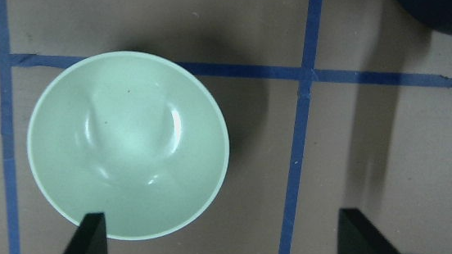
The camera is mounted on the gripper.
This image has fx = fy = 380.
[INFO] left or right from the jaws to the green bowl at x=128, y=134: left
